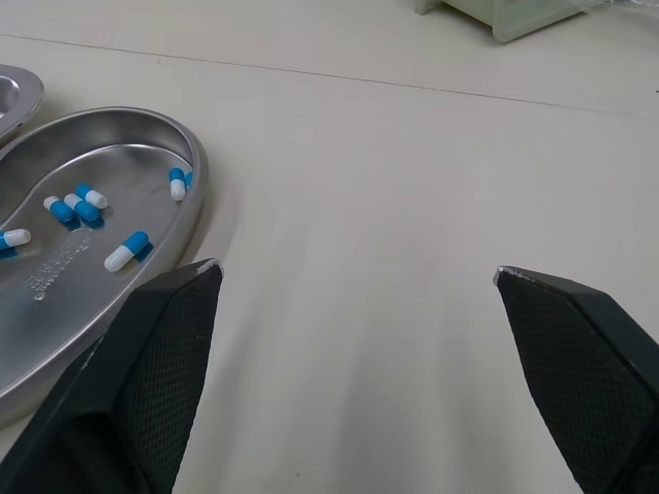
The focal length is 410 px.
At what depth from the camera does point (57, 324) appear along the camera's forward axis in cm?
16.8

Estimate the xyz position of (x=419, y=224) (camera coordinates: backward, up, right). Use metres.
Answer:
(-0.191, 0.011, 0.043)

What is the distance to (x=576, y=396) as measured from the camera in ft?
0.231

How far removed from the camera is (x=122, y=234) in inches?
7.70

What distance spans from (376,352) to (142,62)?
0.275 m

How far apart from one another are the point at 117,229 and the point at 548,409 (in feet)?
0.638

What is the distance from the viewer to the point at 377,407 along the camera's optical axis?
14.0 cm

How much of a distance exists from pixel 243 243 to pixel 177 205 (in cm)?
4.5

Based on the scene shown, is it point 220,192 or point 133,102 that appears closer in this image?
point 220,192

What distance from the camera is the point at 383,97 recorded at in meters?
0.258

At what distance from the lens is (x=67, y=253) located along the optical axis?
0.627ft

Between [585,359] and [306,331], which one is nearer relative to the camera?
[585,359]

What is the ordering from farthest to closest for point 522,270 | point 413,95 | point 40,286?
point 413,95 > point 40,286 > point 522,270

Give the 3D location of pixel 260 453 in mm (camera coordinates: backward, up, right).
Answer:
(-132, -68, -23)

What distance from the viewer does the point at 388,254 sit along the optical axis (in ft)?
0.593

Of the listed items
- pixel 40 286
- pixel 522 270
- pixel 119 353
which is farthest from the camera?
pixel 40 286

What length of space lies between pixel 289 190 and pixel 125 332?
0.491ft

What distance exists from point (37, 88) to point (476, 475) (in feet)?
0.973

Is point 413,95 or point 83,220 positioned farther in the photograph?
point 413,95

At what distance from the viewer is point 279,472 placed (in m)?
0.129

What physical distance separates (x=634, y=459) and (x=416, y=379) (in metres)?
0.089

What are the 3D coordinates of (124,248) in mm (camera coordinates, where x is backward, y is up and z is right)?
(-185, -1, -94)

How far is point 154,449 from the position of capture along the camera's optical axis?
63 millimetres
